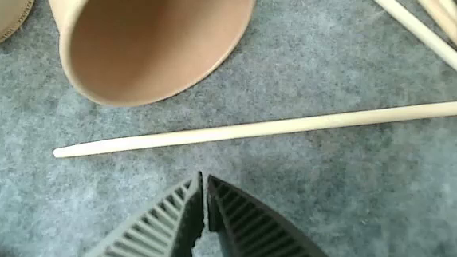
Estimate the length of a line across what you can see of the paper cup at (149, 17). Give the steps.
Physical span ≈ 7.3 cm
Edge pixels: (55, 17), (250, 17)
Span in pixels = 250 - 55 = 195 px
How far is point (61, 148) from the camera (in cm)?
16.4
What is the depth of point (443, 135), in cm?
15.0
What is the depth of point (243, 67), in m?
0.165
